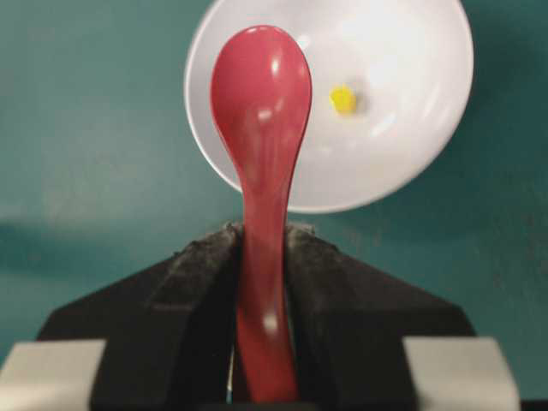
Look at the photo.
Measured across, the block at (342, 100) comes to 13 mm.
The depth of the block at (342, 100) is 326 mm.
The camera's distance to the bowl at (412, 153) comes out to 292 mm.
